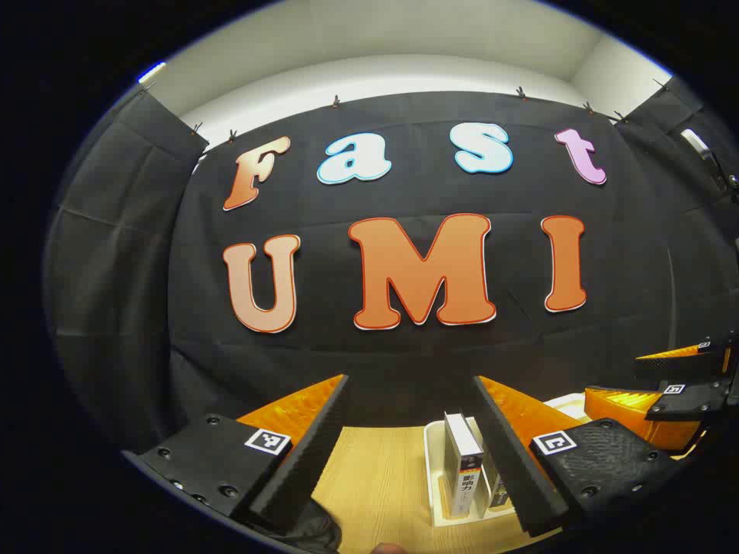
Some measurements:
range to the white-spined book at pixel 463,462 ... 207 millimeters.
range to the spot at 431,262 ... 583 millimeters.
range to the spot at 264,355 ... 697 millimeters.
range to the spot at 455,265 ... 573 millimeters.
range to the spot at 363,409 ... 634 millimeters.
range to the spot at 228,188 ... 760 millimeters.
